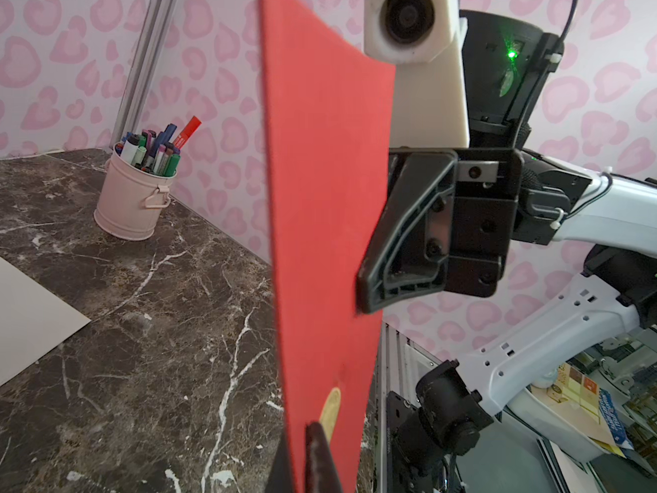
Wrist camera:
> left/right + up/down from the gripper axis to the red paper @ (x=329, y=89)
It's 0.5 cm to the right and 8.5 cm up.
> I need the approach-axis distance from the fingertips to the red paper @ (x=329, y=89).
1.5 cm or so.
